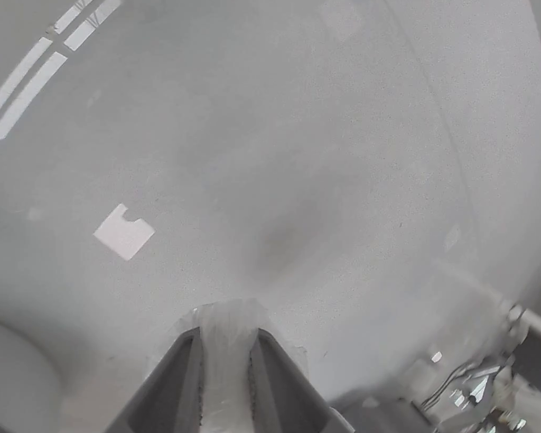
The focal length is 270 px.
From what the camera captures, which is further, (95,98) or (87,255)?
(87,255)

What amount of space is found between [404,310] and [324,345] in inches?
6.21

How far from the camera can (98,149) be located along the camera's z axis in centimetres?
17.6

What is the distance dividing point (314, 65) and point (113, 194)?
0.206m

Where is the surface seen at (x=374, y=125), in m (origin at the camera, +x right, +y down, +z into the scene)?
(0.112, -0.092, 0.274)

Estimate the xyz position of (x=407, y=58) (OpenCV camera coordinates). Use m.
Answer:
(0.160, -0.169, 0.265)

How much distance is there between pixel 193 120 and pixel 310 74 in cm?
11.3

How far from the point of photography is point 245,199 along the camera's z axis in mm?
243

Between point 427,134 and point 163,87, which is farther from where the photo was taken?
point 427,134

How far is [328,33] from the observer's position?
0.715 feet

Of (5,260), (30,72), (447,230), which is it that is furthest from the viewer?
(447,230)

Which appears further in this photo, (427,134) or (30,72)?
(427,134)

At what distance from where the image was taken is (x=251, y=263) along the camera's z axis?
271 millimetres

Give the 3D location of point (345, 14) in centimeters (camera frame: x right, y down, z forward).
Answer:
(7.8, -18.6, 21.7)

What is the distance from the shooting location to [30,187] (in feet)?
0.531

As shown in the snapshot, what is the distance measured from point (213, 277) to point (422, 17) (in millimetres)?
377

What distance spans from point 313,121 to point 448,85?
0.221 m

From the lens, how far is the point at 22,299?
187mm

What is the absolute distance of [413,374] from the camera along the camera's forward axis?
54.4 centimetres

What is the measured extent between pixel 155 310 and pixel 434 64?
1.378 feet

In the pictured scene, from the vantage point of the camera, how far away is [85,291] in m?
0.211

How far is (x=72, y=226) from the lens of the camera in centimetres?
18.7

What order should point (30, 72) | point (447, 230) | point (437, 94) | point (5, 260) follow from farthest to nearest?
point (447, 230) → point (437, 94) → point (5, 260) → point (30, 72)
